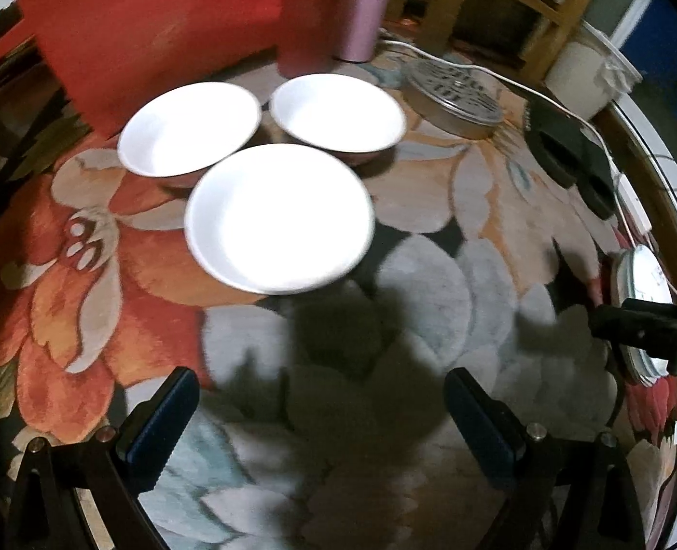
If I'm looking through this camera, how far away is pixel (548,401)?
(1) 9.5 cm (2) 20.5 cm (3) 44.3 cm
(2) 20.5 cm

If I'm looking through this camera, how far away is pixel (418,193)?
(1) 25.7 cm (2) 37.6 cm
(1) 25.7 cm

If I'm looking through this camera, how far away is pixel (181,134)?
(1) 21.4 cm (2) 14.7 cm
(1) 21.4 cm

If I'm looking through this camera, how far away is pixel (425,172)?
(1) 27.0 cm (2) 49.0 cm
(1) 27.0 cm

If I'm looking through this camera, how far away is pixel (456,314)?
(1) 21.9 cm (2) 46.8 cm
(1) 21.9 cm

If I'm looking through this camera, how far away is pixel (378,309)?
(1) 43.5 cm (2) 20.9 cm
(2) 20.9 cm

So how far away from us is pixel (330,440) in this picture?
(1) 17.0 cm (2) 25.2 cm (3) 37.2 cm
(1) 17.0 cm

